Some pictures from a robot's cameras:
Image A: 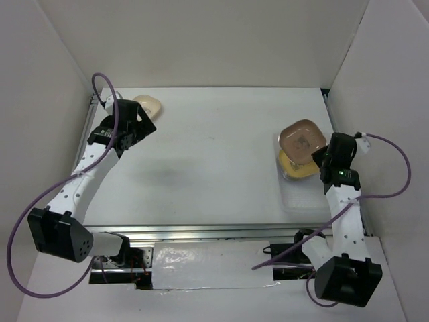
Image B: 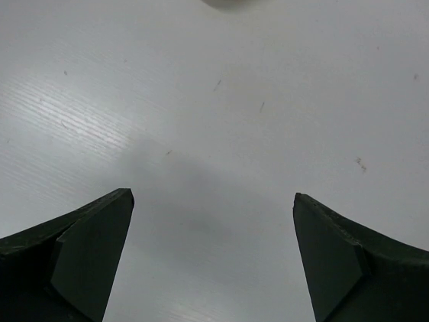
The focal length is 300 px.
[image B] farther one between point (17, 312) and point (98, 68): point (98, 68)
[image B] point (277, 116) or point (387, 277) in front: point (387, 277)
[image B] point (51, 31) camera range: 12.8 in
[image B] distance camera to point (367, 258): 2.9 in
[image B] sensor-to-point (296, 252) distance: 16.0 in
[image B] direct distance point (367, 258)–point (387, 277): 0.4 in
